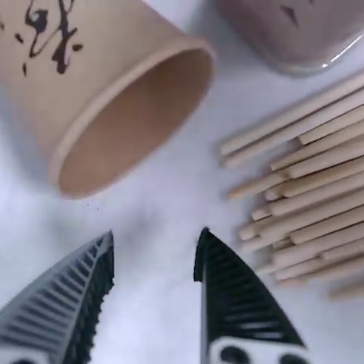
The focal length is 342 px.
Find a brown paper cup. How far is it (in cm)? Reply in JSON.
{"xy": [110, 98], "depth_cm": 8.8}
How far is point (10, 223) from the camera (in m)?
0.175
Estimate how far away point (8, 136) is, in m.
0.175
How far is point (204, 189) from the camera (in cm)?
15.8
